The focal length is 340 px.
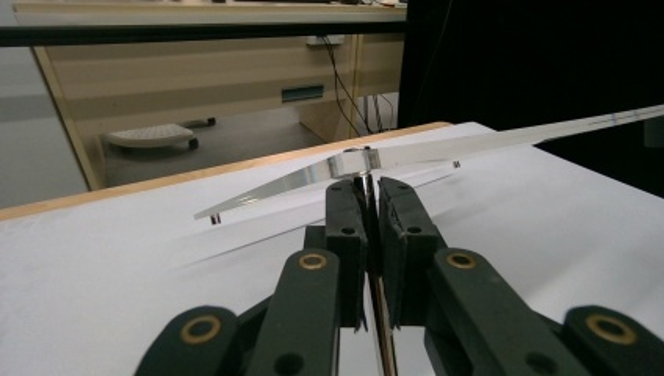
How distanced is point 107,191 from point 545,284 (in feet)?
1.61

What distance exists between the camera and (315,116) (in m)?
1.96

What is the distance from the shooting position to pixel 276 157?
524 mm

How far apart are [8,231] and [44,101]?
972 mm

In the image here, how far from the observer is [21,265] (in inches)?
11.41

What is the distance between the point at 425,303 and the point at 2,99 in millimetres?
1361

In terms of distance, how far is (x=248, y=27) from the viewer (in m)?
1.07

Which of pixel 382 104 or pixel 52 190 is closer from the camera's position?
pixel 52 190

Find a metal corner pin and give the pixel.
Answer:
[364,184]

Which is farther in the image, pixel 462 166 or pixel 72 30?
pixel 72 30

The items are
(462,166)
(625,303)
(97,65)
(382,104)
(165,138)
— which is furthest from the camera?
(382,104)

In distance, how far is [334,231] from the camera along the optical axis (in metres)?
0.08

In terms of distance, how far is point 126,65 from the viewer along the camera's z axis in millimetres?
1132

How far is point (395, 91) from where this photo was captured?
1776 mm

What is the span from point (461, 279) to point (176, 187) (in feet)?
1.31

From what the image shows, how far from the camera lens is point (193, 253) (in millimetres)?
312

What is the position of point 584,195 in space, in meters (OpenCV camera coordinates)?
(0.322, 0.009, 0.429)

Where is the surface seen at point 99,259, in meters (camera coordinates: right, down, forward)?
(-0.207, 0.063, 0.300)
